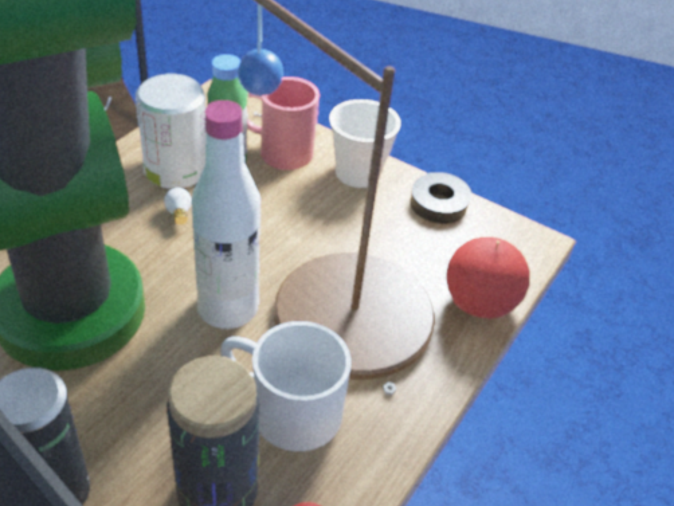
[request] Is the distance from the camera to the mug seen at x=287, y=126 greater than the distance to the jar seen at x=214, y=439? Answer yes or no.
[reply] Yes
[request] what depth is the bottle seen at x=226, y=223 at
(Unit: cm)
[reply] Somewhere near 67.1 cm.
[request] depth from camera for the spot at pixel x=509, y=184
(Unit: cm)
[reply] It's 246.0 cm away.
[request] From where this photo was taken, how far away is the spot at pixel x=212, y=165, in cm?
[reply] Maybe 64.9 cm.
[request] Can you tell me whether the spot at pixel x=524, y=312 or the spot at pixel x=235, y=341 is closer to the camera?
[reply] The spot at pixel x=235, y=341 is the nearer one.
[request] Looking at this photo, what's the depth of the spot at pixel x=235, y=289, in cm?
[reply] Approximately 73.1 cm.
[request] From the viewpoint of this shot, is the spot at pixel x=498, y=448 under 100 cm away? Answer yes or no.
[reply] No
